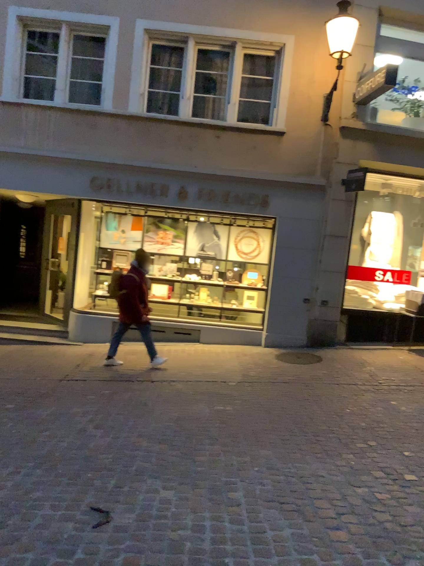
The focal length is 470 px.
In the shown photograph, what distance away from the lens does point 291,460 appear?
350 centimetres

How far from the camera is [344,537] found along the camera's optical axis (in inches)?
97.8

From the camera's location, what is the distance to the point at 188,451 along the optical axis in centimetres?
363

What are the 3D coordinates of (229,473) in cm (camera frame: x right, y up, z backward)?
(13, -135, -323)

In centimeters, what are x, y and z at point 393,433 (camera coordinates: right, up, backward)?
(160, -137, -412)

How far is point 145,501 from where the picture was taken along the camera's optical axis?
9.16ft

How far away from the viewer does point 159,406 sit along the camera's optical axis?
4.79 meters

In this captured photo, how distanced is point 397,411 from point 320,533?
103 inches

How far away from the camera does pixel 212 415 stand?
4547mm

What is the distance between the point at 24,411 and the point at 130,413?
103 centimetres

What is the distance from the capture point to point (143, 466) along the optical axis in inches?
130

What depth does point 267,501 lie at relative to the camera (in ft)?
9.30

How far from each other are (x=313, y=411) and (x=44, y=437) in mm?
2553

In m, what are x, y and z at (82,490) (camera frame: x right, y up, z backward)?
(-0.80, -1.33, -2.91)

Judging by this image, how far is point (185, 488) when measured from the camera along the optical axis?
2.97 metres
